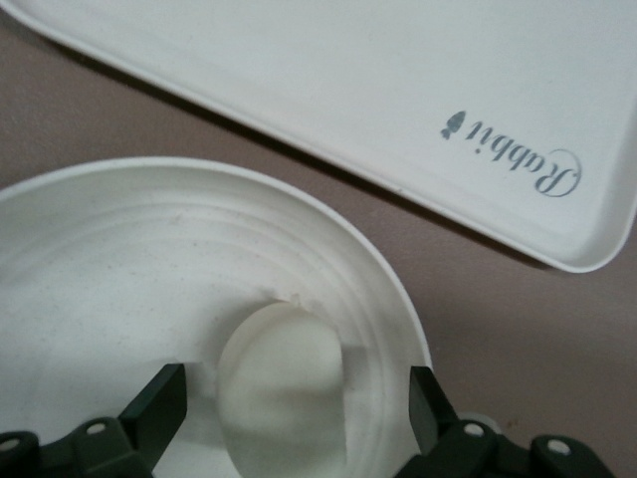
Measured from the camera, the farther of point column 534, row 422 and point column 387, row 38 is point column 534, row 422.
Of point column 405, row 138 and point column 217, row 225, the one farther from the camera is point column 405, row 138.
The z-distance from the camera to point column 422, row 15 is 16.7 cm.
Along the camera's viewing axis, point column 573, row 333 is 20.5 cm out.
Point column 221, row 75 sits 14.3 cm from the camera.
Going straight from point column 387, row 38 to point column 422, row 15 covers 2.1 cm.
The distance of point column 405, row 138 from point column 217, row 225 is about 8.9 cm.
